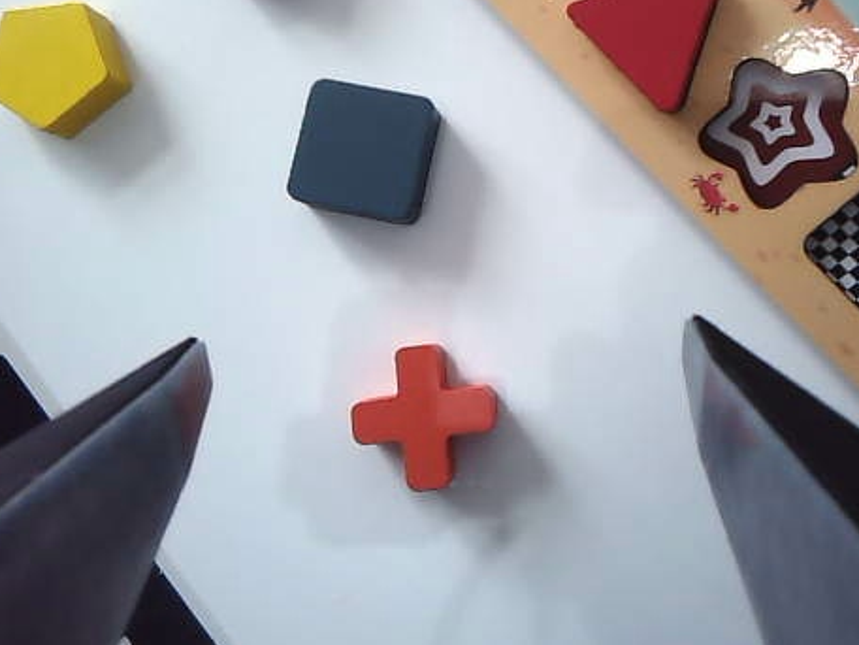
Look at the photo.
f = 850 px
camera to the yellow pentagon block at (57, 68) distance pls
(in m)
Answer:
The depth is 0.225 m.
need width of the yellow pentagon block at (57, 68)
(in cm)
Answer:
Maybe 3.5 cm.
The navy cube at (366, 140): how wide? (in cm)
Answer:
Something like 3.3 cm.
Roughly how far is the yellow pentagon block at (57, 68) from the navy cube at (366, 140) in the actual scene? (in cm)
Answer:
Approximately 8.6 cm.
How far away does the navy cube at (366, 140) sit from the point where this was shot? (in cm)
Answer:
21.3 cm from the camera.
